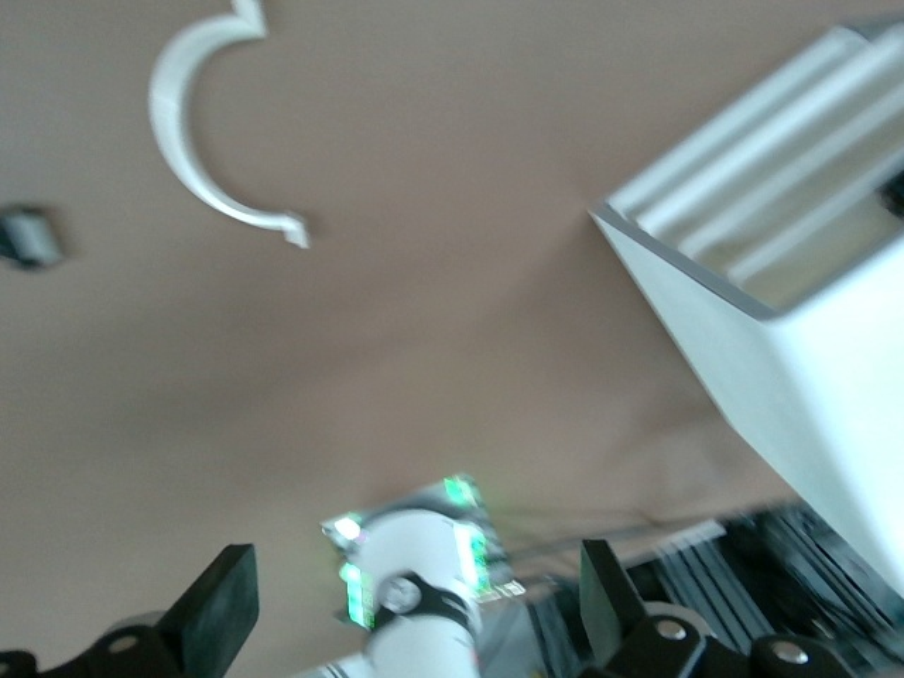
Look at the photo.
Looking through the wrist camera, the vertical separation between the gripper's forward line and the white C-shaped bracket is 0.275 meters up.
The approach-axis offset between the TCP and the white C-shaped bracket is 0.285 meters.
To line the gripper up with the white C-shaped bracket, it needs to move 0.194 meters left.
